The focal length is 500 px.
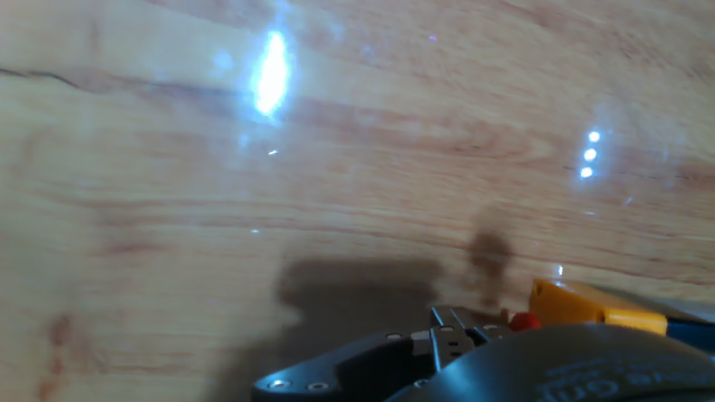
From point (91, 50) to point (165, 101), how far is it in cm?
4.6

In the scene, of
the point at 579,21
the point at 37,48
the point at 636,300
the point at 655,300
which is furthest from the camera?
the point at 655,300

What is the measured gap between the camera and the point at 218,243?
0.966 ft

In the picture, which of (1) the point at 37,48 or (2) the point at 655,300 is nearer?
(1) the point at 37,48

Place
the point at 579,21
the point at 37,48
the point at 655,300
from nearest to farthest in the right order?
the point at 37,48, the point at 579,21, the point at 655,300

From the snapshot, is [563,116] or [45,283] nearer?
[45,283]

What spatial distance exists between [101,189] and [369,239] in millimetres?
155

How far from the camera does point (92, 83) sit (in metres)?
0.28

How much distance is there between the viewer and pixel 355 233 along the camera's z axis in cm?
30.7

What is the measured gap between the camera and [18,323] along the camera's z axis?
0.919ft

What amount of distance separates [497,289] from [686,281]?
135 millimetres

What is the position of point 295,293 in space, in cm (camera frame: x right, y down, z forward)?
(-4.1, 5.4, 30.3)

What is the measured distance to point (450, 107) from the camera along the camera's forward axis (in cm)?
31.0

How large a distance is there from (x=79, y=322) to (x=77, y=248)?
0.137 feet

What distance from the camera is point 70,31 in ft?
0.90

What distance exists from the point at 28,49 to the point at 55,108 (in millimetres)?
34

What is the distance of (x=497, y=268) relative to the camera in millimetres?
322

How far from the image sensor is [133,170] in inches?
11.20

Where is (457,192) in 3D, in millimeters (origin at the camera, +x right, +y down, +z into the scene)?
(58, -6, 315)

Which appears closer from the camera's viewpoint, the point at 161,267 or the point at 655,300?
the point at 161,267

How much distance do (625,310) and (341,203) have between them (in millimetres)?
162

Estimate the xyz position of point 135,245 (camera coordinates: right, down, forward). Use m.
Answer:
(-0.130, 0.024, 0.287)

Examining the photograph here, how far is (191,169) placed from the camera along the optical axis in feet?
0.95
